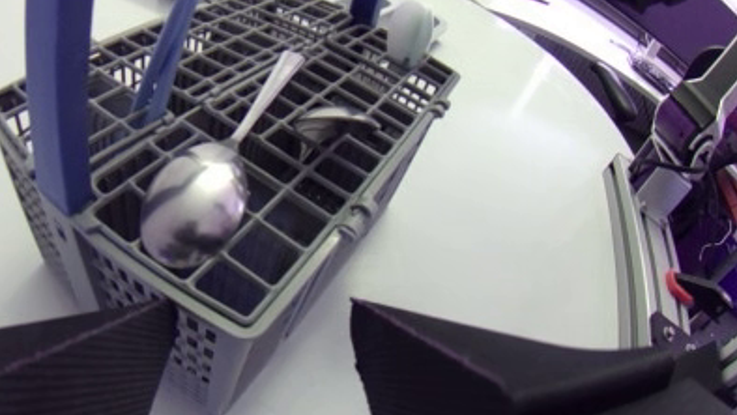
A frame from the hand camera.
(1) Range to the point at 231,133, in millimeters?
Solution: 153 millimeters
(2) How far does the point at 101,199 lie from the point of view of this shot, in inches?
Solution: 4.4 inches
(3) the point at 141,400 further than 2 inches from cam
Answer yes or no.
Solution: yes
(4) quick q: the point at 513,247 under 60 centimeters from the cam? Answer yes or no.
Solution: yes
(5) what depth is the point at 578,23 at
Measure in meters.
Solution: 1.404 meters
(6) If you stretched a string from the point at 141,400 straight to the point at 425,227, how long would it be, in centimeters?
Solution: 27.1 centimeters
